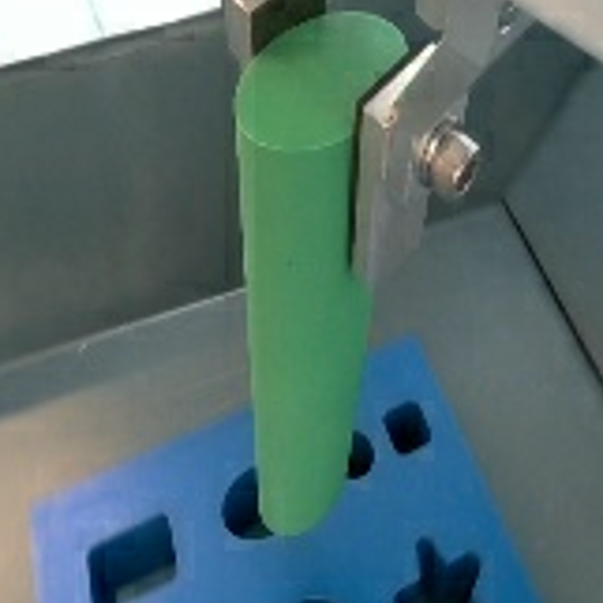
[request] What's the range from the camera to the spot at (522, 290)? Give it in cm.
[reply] 42.9 cm
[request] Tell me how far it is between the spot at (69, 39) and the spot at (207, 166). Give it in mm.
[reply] 121 mm
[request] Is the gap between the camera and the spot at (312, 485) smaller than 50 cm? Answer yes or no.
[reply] yes
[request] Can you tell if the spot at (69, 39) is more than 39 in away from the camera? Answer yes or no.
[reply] no
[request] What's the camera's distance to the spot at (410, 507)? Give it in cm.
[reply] 30.2 cm
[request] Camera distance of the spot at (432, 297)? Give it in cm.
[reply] 43.0 cm
